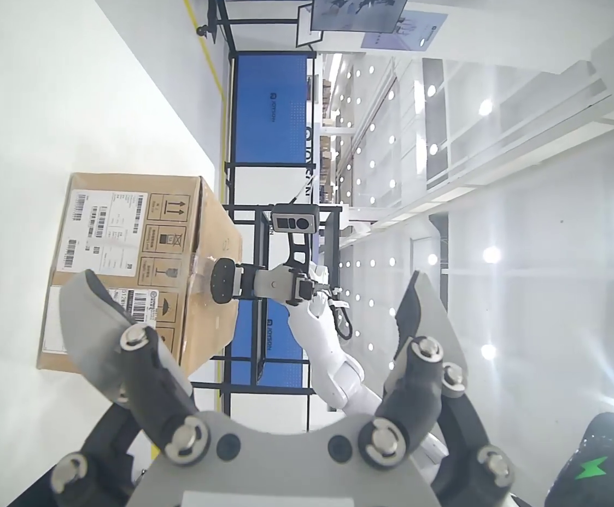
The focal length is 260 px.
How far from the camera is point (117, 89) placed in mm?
364

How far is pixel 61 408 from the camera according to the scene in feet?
0.897

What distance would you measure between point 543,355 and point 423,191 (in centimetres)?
325.0

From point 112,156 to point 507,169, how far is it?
5.259 meters

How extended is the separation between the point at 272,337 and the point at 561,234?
4.429 m

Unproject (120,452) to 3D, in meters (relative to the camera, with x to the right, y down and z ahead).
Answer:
(-0.057, 0.061, 0.070)

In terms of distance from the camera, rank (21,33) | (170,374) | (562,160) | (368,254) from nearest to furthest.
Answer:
(170,374), (21,33), (562,160), (368,254)

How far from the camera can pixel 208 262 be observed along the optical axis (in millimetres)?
329

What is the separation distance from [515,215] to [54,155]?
211.28 inches

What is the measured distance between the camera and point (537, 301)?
13.089ft

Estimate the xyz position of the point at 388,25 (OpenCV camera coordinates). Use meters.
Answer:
(0.779, -2.161, 2.503)

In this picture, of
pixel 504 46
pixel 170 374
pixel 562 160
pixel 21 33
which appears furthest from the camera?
pixel 562 160

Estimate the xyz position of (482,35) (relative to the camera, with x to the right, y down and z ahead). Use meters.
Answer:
(2.102, -2.596, 3.129)

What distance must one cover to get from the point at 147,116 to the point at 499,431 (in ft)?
18.206

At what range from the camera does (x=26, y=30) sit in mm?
209

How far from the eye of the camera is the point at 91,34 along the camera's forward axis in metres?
0.300

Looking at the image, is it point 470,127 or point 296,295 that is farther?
point 470,127

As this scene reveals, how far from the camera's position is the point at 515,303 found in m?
4.024

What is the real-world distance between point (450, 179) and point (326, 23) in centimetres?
331.0

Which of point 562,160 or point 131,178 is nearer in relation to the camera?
point 131,178

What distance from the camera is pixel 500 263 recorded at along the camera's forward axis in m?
4.262

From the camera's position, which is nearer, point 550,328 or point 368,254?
point 550,328

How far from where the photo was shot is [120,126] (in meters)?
0.375
